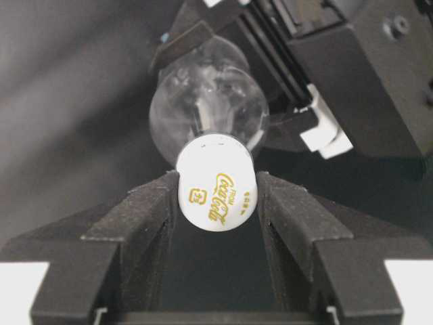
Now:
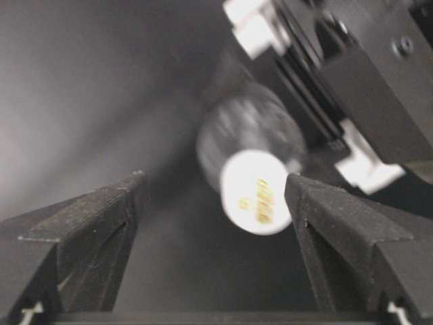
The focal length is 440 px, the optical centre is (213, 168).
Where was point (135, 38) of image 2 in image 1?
out of view
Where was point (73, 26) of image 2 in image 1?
out of view
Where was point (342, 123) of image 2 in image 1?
[309, 87]
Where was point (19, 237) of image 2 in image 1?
on the gripper
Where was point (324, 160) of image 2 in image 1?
[286, 125]
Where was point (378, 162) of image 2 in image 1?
[343, 130]
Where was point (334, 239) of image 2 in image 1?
on the gripper
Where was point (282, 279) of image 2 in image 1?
[233, 237]
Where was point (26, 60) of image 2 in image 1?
out of view
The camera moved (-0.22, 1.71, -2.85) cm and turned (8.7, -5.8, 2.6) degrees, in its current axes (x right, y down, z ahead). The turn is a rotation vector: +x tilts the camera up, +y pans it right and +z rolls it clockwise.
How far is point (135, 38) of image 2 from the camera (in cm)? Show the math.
Match in image 1: out of view, so can't triangulate
Depth ≈ 36.4 cm
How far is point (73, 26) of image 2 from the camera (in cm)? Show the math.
Match in image 1: out of view, so can't triangulate
Depth ≈ 36.3 cm
